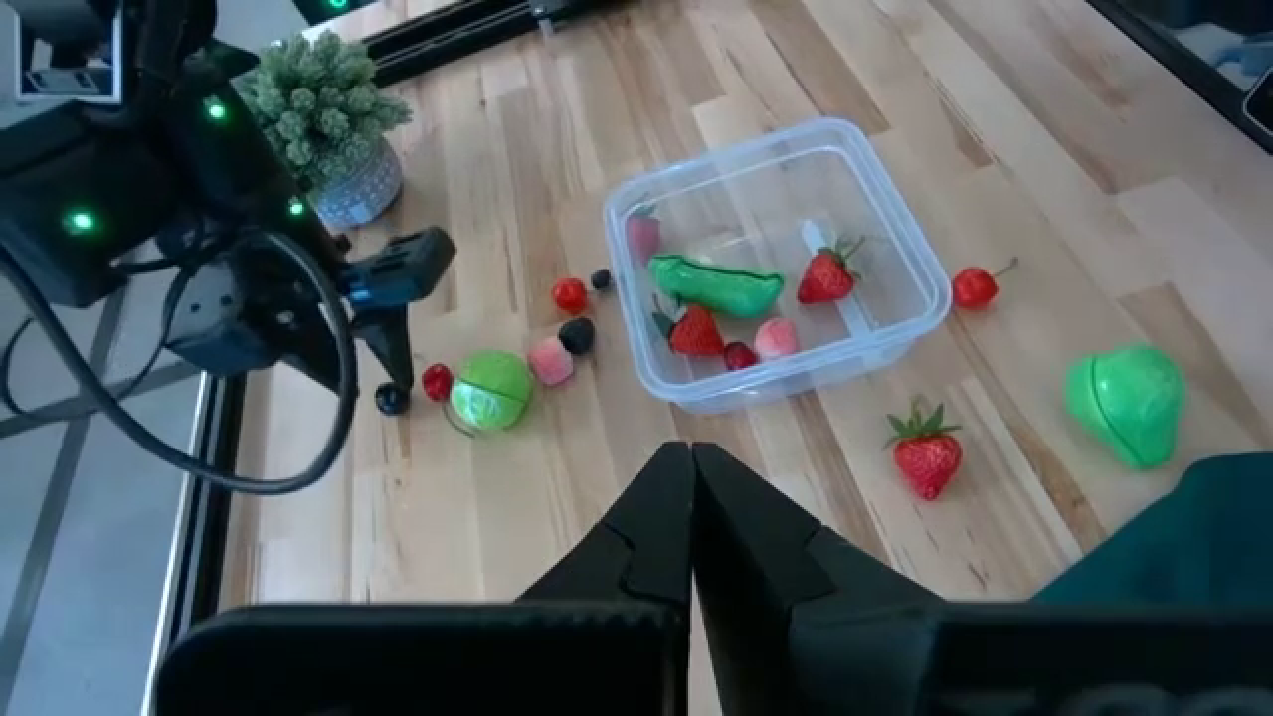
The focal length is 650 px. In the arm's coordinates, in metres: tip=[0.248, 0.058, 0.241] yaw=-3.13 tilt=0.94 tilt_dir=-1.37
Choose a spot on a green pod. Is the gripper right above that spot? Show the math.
Green pod: at (736, 291)
Spot straight below the gripper: (793, 668)
Offset right in the picture ≈ -0.007 m
Offset up in the picture ≈ 0.216 m
Picture right, in the arm's axes = (cos(yaw), sin(yaw)) = (cos(-3.13), sin(-3.13)) = (-1.000, -0.012)
Picture up, in the arm's axes = (-sin(yaw), cos(yaw)) = (0.012, -1.000)
Move = offset right · picture right + offset up · picture up = -0.007 · (-1.000, -0.012) + 0.216 · (0.012, -1.000) = (0.010, -0.216) m
Goal = tip + move = (0.248, 0.058) + (0.010, -0.216) = (0.258, -0.158) m
Length of the move = √(0.010² + (-0.216)²) = 0.216 m
Lined up (within 0.02 m)? 0.216 ≥ 0.02, so no
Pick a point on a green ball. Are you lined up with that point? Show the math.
Green ball: at (492, 384)
Spot straight below the gripper: (793, 668)
Offset right in the picture ≈ -0.163 m
Offset up in the picture ≈ 0.164 m
Picture right, in the arm's axes = (cos(yaw), sin(yaw)) = (cos(-3.13), sin(-3.13)) = (-1.000, -0.012)
Picture up, in the arm's axes = (-sin(yaw), cos(yaw)) = (0.012, -1.000)
Move = offset right · picture right + offset up · picture up = -0.163 · (-1.000, -0.012) + 0.164 · (0.012, -1.000) = (0.165, -0.162) m
Goal = tip + move = (0.248, 0.058) + (0.165, -0.162) = (0.413, -0.104) m
Length of the move = √(0.165² + (-0.162)²) = 0.231 m
Lined up (within 0.02 m)? 0.231 ≥ 0.02, so no
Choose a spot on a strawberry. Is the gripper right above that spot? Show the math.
Strawberry: at (925, 448)
Spot straight below the gripper: (793, 668)
Offset right in the picture ≈ 0.080 m
Offset up in the picture ≈ 0.098 m
Picture right, in the arm's axes = (cos(yaw), sin(yaw)) = (cos(-3.13), sin(-3.13)) = (-1.000, -0.012)
Picture up, in the arm's axes = (-sin(yaw), cos(yaw)) = (0.012, -1.000)
Move = offset right · picture right + offset up · picture up = 0.080 · (-1.000, -0.012) + 0.098 · (0.012, -1.000) = (-0.079, -0.099) m
Goal = tip + move = (0.248, 0.058) + (-0.079, -0.099) = (0.169, -0.041) m
Length of the move = √((-0.079)² + (-0.099)²) = 0.127 m
Lined up (within 0.02 m)? 0.127 ≥ 0.02, so no
